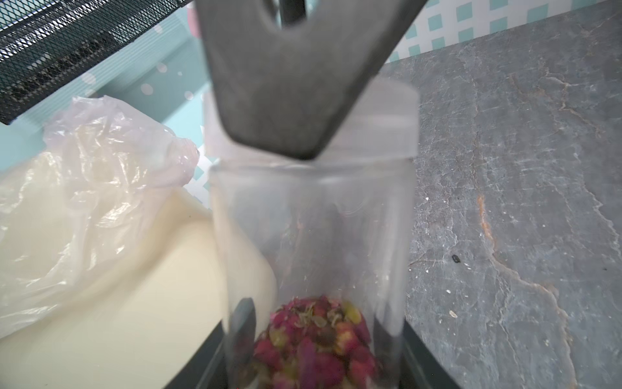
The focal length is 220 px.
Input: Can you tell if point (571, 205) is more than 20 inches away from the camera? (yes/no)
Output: no
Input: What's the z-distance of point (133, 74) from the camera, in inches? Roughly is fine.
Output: 18 inches.
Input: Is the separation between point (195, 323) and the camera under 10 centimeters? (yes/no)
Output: no
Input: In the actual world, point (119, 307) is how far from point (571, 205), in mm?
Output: Looks like 402 millimeters.
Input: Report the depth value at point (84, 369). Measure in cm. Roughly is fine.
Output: Looks like 16 centimeters.
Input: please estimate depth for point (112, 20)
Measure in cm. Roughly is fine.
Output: Point (112, 20) sits about 32 centimeters away.
